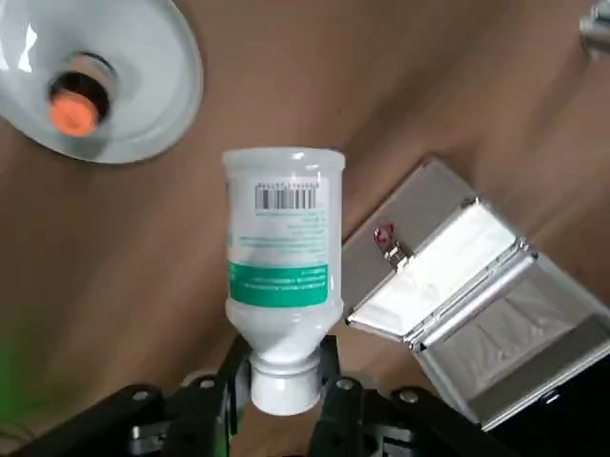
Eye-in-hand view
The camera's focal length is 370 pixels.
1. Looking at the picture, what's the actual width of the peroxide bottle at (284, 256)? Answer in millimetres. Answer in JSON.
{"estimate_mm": 41}
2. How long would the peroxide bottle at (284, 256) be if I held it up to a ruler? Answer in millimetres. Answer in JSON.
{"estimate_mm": 99}
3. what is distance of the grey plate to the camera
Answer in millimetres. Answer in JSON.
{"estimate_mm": 358}
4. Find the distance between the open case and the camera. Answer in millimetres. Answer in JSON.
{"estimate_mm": 583}
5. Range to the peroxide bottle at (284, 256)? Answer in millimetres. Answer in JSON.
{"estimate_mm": 125}
